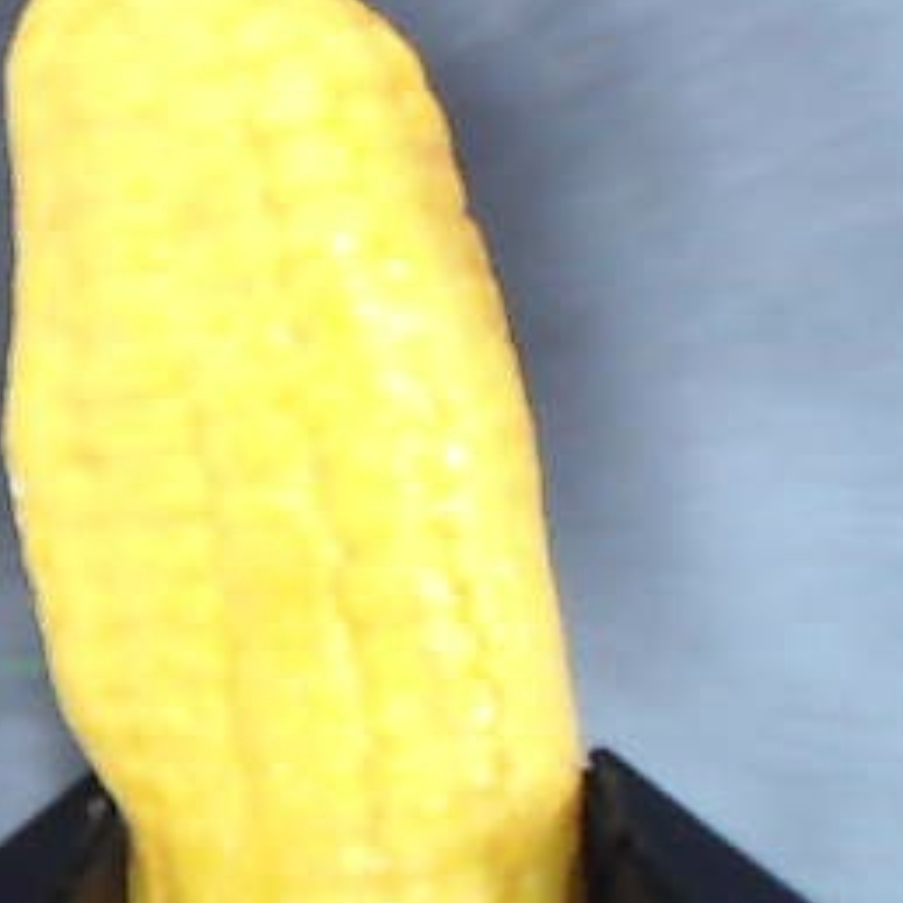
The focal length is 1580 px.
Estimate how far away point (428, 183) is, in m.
0.117
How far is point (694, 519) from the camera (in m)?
0.171
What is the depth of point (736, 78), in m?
0.165
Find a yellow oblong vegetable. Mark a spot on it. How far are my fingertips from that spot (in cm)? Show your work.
Where the fingertips would meet: at (361, 806), depth ≈ 13.3 cm
Yellow oblong vegetable: at (271, 446), depth ≈ 10.9 cm
Ahead = object depth - fingertip depth = 10.9 - 13.3 = -2.4 cm
Right of the fingertips ≈ -0.6 cm
Down from the fingertips ≈ -3.0 cm
Total distance = √(ahead² + right² + down²) = √((-2.4)² + (-0.6)² + (-3.0)²) = 3.9 cm
